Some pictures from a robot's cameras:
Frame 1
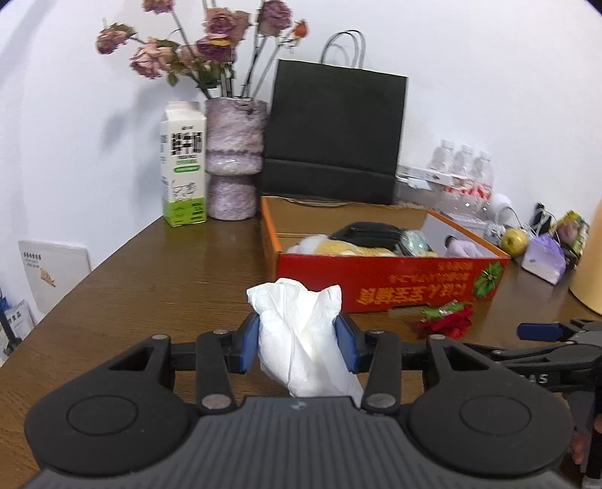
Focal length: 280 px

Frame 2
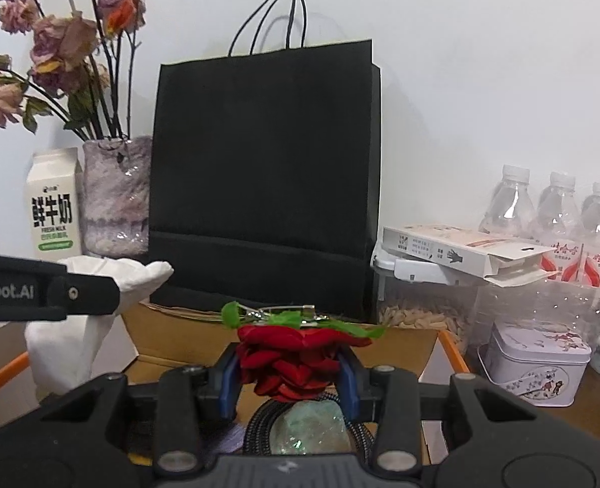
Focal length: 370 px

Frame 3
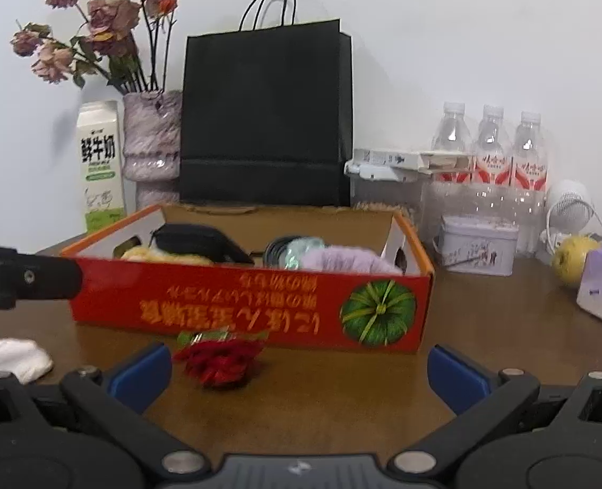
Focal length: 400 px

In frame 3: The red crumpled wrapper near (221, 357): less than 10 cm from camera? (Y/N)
N.

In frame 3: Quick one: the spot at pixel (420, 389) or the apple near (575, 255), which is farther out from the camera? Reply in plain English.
Given the apple near (575, 255) and the spot at pixel (420, 389), the farther one from the lens is the apple near (575, 255).

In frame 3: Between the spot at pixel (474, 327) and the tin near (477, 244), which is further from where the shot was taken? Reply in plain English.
As for the tin near (477, 244) and the spot at pixel (474, 327), the farther away is the tin near (477, 244).

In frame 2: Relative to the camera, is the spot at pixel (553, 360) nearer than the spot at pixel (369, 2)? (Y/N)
Y.

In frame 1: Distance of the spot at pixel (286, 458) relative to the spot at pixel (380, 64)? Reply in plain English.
Measured point to point, the spot at pixel (380, 64) and the spot at pixel (286, 458) are 69.1 cm apart.

